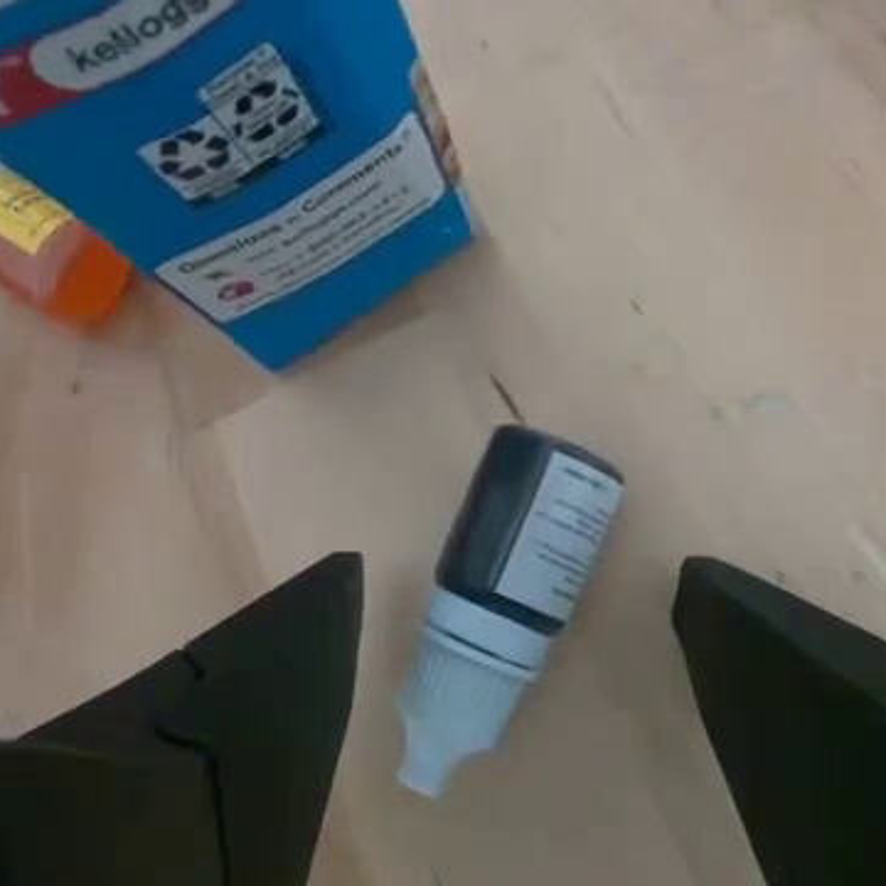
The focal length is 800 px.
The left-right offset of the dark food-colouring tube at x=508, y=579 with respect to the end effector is 5 mm left.
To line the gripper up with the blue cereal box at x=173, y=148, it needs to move 40 mm left.
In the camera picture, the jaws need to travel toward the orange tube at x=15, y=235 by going up.
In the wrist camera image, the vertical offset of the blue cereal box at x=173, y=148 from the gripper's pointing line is 56 mm up.
